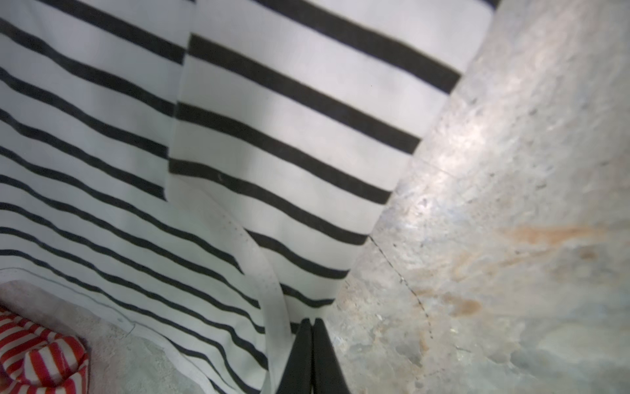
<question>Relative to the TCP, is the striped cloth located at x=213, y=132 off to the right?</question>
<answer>No</answer>
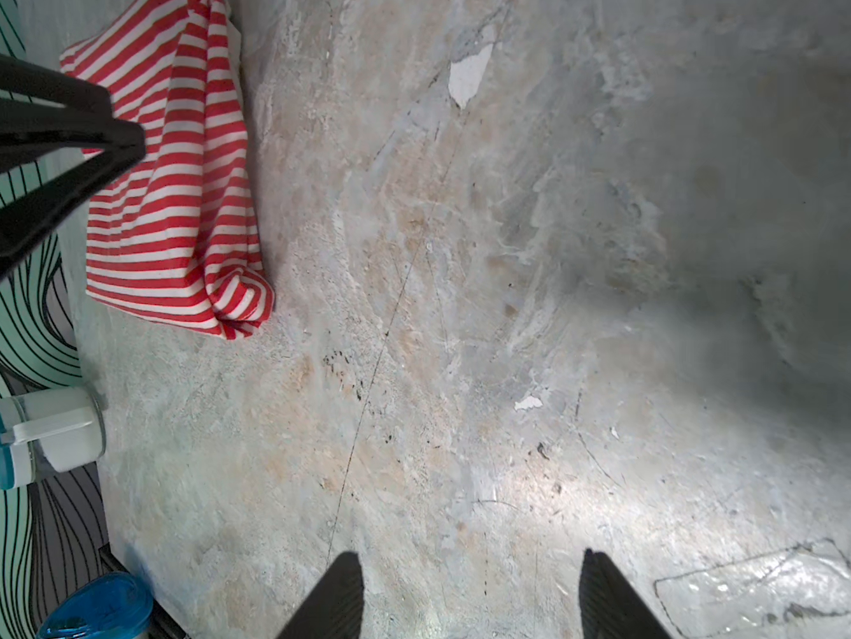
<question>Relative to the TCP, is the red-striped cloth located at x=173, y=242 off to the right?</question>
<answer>No</answer>
